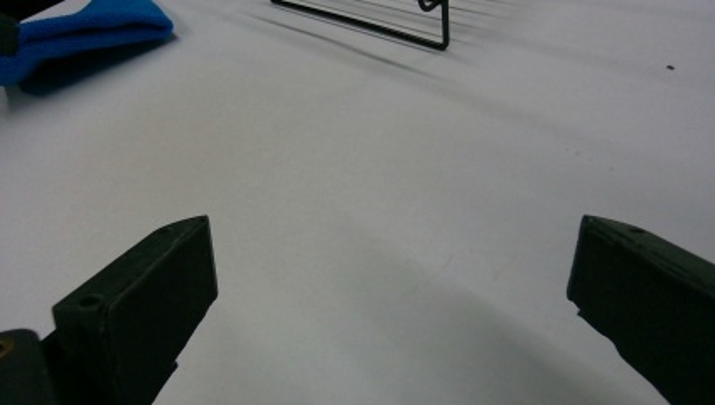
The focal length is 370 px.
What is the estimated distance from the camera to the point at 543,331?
12.7 centimetres

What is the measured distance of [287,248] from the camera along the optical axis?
6.74 inches

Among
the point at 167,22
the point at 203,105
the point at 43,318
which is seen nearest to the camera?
the point at 43,318

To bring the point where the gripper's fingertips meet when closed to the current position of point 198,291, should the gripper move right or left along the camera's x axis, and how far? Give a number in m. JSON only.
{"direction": "left", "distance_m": 0.043}

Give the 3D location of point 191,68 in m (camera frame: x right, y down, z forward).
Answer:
(-0.136, -0.110, 0.299)

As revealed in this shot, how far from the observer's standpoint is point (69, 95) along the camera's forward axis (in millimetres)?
317

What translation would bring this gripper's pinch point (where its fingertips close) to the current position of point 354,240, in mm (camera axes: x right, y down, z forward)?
(-10, 11, 54)

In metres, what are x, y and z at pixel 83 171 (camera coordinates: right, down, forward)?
(-0.183, -0.021, 0.244)

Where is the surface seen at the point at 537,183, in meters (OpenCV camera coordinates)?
(0.081, -0.009, 0.164)

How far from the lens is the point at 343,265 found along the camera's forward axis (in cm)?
16.0

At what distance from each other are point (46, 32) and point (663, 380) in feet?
1.360

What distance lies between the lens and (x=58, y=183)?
9.50 inches

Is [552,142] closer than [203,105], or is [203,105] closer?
[552,142]

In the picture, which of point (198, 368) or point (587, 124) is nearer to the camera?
point (198, 368)

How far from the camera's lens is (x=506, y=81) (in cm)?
21.0

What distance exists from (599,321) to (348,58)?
0.227 meters

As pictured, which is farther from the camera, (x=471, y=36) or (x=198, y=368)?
(x=471, y=36)

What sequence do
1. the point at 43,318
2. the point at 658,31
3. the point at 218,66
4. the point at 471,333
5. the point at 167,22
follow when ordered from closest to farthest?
the point at 471,333, the point at 43,318, the point at 658,31, the point at 218,66, the point at 167,22

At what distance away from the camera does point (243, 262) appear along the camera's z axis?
0.564 feet

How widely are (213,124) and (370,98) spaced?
107 millimetres

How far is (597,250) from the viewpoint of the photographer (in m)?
0.080

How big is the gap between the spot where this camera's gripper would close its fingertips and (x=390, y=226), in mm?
55

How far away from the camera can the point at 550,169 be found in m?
0.167

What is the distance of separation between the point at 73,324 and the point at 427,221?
0.435 ft

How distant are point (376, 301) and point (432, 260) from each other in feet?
0.094

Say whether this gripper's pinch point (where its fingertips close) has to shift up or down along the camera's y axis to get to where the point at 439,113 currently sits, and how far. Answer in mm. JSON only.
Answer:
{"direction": "up", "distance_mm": 56}

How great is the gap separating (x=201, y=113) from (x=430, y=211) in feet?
0.590
